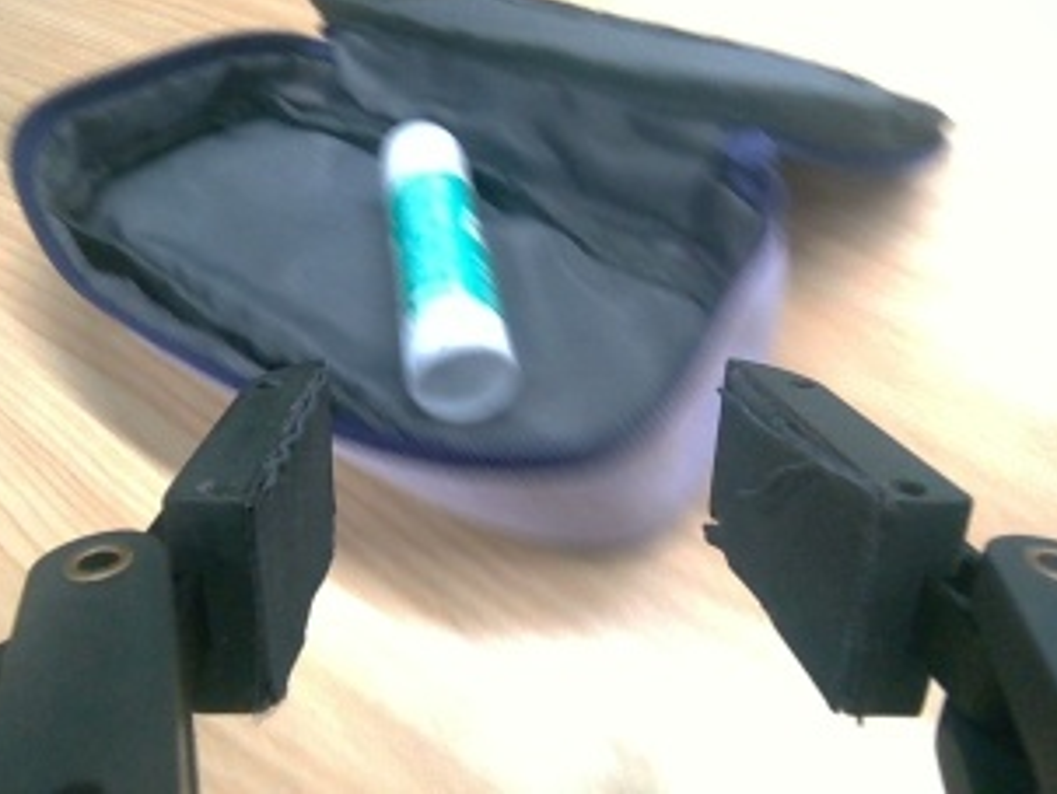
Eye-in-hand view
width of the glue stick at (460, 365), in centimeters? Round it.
2 centimeters.

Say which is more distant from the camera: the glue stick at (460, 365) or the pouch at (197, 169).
The pouch.

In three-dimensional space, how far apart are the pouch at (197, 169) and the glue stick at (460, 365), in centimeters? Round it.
15 centimeters.

